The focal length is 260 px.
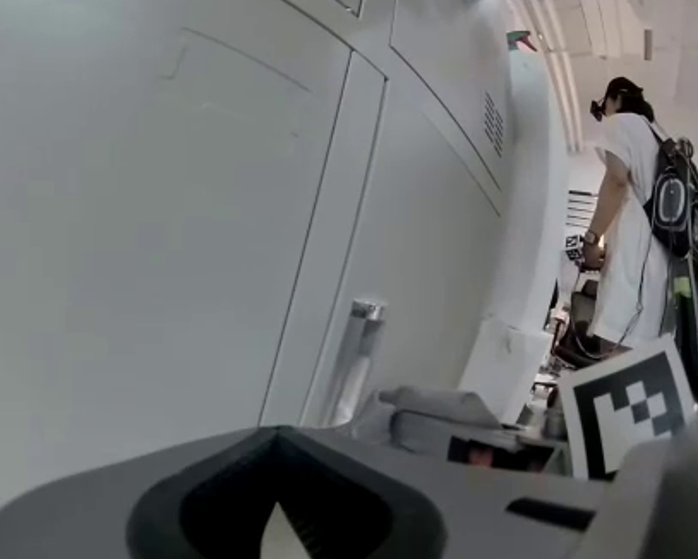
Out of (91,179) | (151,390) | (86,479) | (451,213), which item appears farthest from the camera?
(451,213)

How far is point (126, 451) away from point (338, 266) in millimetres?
148

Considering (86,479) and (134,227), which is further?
(134,227)

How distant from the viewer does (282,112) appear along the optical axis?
10.7 cm

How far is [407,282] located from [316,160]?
0.375 ft

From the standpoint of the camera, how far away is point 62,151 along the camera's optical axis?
0.049 m

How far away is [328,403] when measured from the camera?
0.546 ft

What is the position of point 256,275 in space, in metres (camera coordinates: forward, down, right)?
(0.112, -0.002, -0.041)

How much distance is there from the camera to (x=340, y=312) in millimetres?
156

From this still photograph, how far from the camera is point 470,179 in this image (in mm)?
259

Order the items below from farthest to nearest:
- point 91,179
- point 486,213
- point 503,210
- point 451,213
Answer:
point 503,210
point 486,213
point 451,213
point 91,179

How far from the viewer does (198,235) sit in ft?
0.295

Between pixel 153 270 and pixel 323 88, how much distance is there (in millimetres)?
121

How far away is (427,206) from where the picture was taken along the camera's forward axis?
0.205m

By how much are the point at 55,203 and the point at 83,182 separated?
0.040ft

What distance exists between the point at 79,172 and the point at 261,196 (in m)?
0.072

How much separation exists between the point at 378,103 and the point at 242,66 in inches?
3.46

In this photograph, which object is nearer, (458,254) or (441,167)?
(441,167)

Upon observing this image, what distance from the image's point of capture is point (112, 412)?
7.0cm

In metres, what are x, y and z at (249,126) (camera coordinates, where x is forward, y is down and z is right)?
(0.098, -0.067, -0.039)

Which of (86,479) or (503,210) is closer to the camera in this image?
(86,479)

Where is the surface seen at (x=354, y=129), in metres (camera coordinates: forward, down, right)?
(0.140, -0.084, 0.006)

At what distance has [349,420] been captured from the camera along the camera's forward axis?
0.186m
